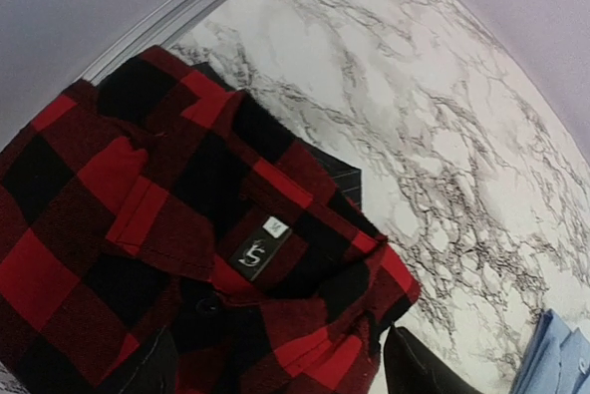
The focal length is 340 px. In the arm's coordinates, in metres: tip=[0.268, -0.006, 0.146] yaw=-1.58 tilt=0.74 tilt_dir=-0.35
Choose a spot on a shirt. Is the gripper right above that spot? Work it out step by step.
Shirt: pixel (110, 229)
Going straight down, the gripper lands at: (241, 315)
Error right in the picture ≈ -0.067 m
Error up in the picture ≈ 0.041 m
Picture right, in the arm's axes = (cos(yaw), sin(yaw)) = (cos(-1.58), sin(-1.58)) = (-0.009, -1.000)
Picture up, in the arm's axes = (-sin(yaw), cos(yaw)) = (1.000, -0.009)
Move = error right * picture right + error up * picture up = -0.067 * (-0.009, -1.000) + 0.041 * (1.000, -0.009) = (0.042, 0.067) m
Target = tip + move = (0.268, -0.006) + (0.042, 0.067) = (0.310, 0.061) m
Length of the move = sqrt(0.042^2 + 0.067^2) = 0.079 m
Lined up (within 0.02 m)? 0.079 >= 0.02, so no
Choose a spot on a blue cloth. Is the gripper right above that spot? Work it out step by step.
Blue cloth: pixel (537, 377)
Going straight down, the gripper lands at: (241, 315)
Error right in the picture ≈ 0.388 m
Error up in the picture ≈ -0.156 m
Picture right, in the arm's axes = (cos(yaw), sin(yaw)) = (cos(-1.58), sin(-1.58)) = (-0.009, -1.000)
Picture up, in the arm's axes = (-sin(yaw), cos(yaw)) = (1.000, -0.009)
Move = error right * picture right + error up * picture up = 0.388 * (-0.009, -1.000) + (-0.156) * (1.000, -0.009) = (-0.159, -0.387) m
Target = tip + move = (0.268, -0.006) + (-0.159, -0.387) = (0.109, -0.393) m
Length of the move = sqrt((-0.159)^2 + (-0.387)^2) = 0.418 m
Lined up (within 0.02 m)? 0.418 >= 0.02, so no
